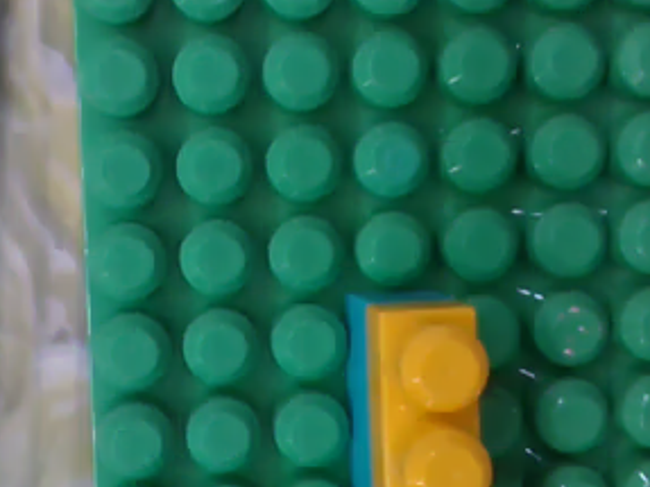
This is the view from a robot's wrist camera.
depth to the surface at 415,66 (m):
0.359
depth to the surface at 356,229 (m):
0.367
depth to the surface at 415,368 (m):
0.311
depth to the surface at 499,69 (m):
0.366
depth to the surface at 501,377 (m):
0.381
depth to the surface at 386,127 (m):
0.362
